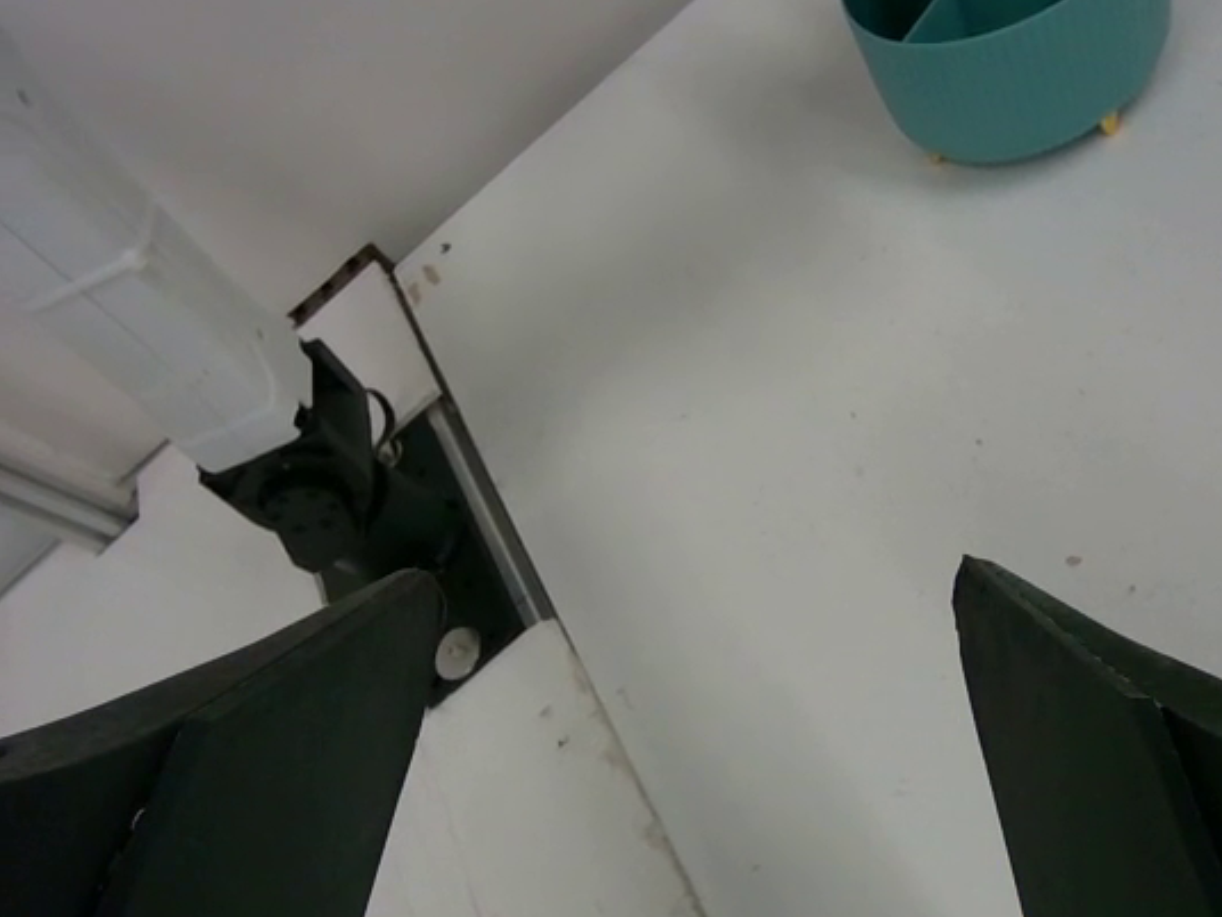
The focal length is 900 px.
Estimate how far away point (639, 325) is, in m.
0.543
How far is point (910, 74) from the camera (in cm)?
41.9
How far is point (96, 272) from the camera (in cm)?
33.2
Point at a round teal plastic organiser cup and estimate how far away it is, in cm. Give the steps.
Position in the image: (1008, 30)
Edge pixels: (858, 39), (1163, 39)
Span in the image = 1163 − 858 = 305 px
True span ≈ 14.2 cm
Depth = focal length × true span / span in the image = 900 × 14.2 / 305 = 41.9 cm
